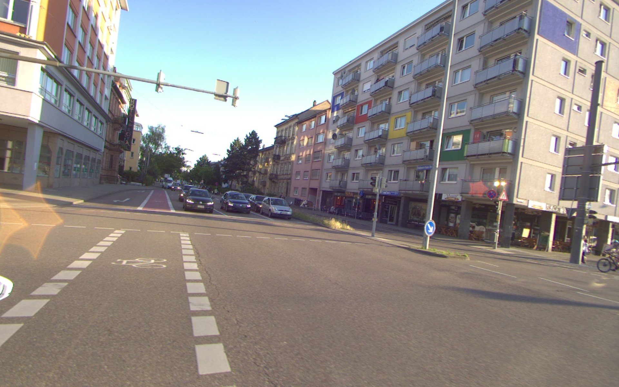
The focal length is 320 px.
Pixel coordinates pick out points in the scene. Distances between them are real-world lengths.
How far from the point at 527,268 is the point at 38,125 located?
2747 cm

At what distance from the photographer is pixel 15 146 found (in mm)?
22956

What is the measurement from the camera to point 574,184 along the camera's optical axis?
64.9 feet

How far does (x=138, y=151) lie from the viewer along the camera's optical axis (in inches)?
2671

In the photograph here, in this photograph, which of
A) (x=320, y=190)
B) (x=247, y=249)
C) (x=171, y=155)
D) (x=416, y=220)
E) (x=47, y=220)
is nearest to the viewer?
(x=247, y=249)

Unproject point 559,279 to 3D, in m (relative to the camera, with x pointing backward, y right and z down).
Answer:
(-10.72, 8.36, 2.51)

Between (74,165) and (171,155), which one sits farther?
(171,155)

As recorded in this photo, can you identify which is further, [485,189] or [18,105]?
[485,189]

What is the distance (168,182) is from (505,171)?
64204 millimetres

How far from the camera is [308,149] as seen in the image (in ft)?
184

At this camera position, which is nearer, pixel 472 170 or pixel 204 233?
pixel 204 233

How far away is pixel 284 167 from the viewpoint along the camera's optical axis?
216ft

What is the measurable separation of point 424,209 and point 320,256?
89.4 feet

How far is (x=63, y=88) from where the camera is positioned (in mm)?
22622

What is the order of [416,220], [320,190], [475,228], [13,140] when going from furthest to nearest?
[320,190] > [416,220] > [475,228] > [13,140]

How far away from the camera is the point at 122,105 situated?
173 ft

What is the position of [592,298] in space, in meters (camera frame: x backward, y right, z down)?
(-7.93, 7.01, 2.31)

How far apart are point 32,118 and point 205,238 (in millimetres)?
16047

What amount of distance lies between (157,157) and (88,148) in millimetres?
41302

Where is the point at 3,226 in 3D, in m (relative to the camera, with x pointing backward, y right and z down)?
(-8.08, -7.80, 0.60)

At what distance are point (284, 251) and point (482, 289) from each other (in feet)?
16.5

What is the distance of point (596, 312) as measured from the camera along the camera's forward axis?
633 cm

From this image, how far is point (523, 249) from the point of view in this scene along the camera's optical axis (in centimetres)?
2377
